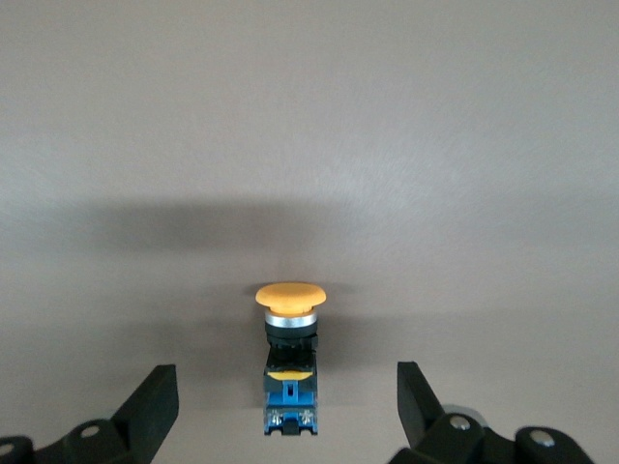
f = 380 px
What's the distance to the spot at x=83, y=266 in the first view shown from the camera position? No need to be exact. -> 0.22 metres
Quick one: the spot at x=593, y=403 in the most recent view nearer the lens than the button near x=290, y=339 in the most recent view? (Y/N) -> N
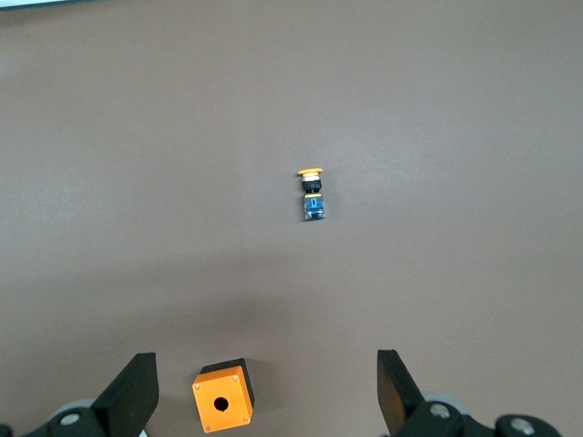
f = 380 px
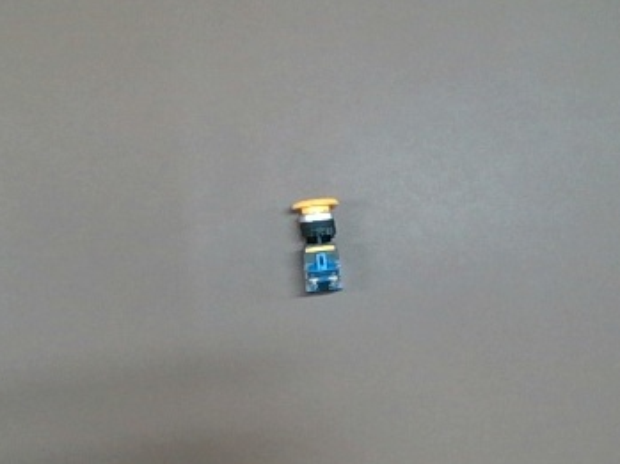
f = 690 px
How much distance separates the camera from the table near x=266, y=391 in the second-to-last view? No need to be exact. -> 0.61 metres
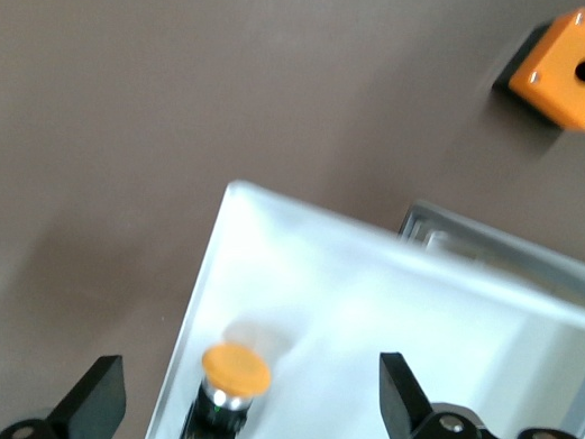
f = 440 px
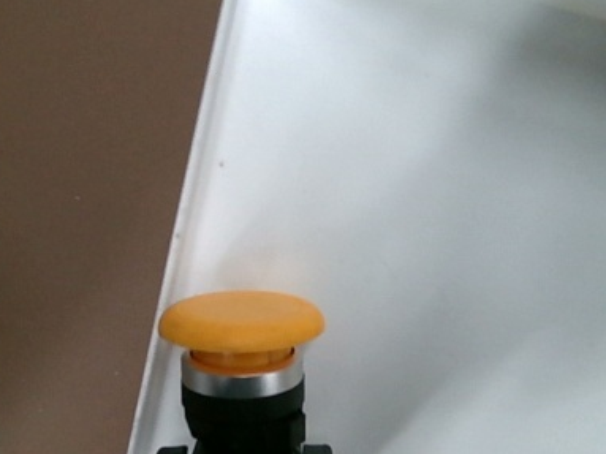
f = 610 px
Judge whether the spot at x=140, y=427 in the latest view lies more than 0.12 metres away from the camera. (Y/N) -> Y
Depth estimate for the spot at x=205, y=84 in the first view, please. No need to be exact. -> 0.21 metres
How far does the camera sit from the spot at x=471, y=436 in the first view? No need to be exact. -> 0.10 metres
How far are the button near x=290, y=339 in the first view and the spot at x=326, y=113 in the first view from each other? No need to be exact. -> 0.13 metres
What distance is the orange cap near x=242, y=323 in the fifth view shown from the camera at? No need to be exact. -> 0.13 metres
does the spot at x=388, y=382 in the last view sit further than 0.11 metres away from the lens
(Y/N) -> Y
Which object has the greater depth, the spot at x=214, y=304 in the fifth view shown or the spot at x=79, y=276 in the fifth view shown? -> the spot at x=79, y=276 in the fifth view shown
